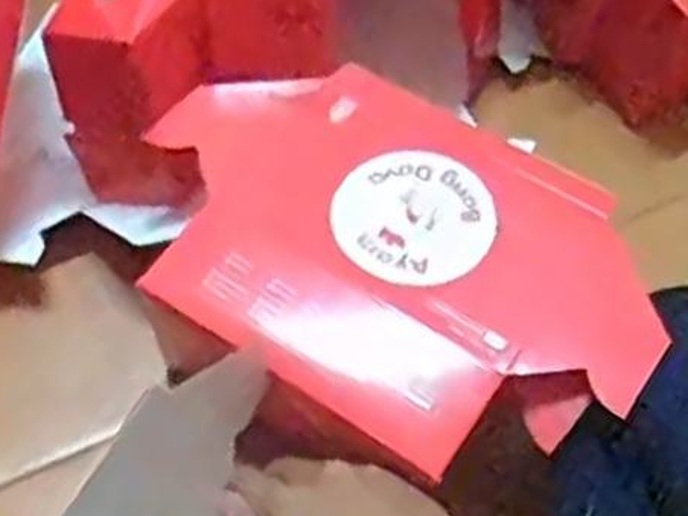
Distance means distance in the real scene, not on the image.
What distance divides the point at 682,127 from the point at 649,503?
0.328 meters

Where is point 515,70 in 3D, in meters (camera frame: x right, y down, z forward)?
(0.123, -0.134, 0.771)

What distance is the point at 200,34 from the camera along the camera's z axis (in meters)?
0.580

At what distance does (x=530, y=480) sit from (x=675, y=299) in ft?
0.379

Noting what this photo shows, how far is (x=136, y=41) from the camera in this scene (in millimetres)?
574

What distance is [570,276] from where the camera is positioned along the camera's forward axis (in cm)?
53.8

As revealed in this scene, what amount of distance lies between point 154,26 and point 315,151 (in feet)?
0.356

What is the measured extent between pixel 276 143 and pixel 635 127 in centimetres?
29.8

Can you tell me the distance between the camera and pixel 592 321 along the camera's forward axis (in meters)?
0.520

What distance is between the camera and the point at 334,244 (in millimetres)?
542

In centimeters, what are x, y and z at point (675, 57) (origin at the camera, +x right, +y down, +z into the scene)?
(22.0, -13.3, 71.4)

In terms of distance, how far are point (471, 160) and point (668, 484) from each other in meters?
0.192

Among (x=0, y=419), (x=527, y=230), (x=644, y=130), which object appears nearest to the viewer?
(x=527, y=230)

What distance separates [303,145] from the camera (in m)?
0.593

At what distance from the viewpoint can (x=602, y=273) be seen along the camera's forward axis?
21.31 inches

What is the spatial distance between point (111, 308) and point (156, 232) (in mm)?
66

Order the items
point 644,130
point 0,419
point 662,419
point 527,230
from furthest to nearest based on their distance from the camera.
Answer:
point 644,130 → point 0,419 → point 527,230 → point 662,419

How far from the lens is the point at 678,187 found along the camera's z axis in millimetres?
772

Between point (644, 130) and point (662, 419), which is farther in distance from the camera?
point (644, 130)

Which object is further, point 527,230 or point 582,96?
point 582,96

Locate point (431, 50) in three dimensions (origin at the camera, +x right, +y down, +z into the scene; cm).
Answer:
(5.6, -13.2, 68.7)

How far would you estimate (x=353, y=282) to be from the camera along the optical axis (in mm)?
532

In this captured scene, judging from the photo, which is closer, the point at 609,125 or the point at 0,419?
the point at 0,419
